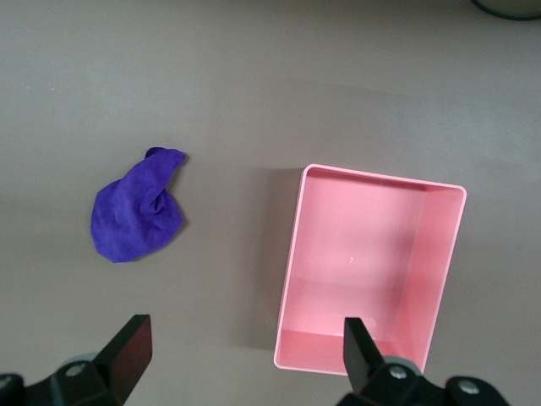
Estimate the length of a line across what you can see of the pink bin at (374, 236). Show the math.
True size ≈ 24.9 cm
Opposite edges: (288, 263), (442, 288)
Size in pixels = √((442 − 288)² + (288 − 263)²) = 156 px
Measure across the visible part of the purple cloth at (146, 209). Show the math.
True size ≈ 12.6 cm
Opposite edges: (121, 179), (171, 239)
Size in pixels = √((171 − 121)² + (239 − 179)²) = 78 px
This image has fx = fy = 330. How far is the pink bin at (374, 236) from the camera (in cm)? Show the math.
Depth = focal length × true size / size in pixels = 330 × 24.9 / 156 = 52.7 cm
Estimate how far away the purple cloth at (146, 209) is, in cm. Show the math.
Depth = focal length × true size / size in pixels = 330 × 12.6 / 78 = 53.3 cm
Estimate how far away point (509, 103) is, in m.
0.55
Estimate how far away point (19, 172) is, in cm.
54.7
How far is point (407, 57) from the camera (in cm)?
53.4
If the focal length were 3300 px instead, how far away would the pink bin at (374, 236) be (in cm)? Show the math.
Depth = focal length × true size / size in pixels = 3300 × 24.9 / 156 = 526.7 cm
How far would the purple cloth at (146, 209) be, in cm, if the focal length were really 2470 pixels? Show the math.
Depth = focal length × true size / size in pixels = 2470 × 12.6 / 78 = 399.0 cm
